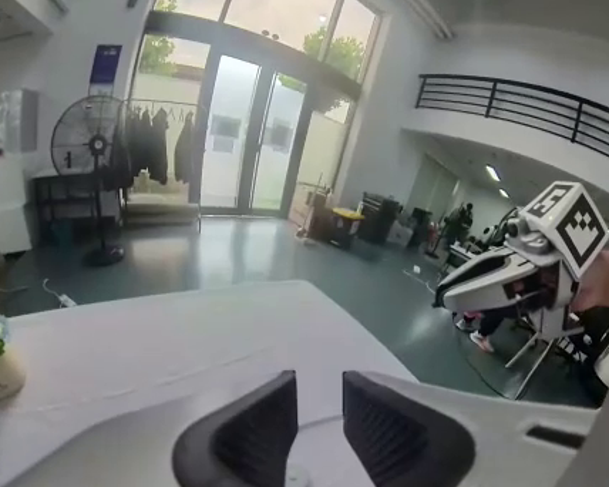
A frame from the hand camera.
The distance from the camera to the point at [134, 147] is 212 centimeters.
The distance between the lens and the point at [392, 305] is 219 centimeters.
Seen from the camera, of the point at [386, 305] and the point at [424, 153] the further one is the point at [424, 153].
The camera depth at the point at [177, 331] is 43 centimeters.
As the crow flies, the point at [170, 356] to the point at [386, 305] is 219 centimeters.
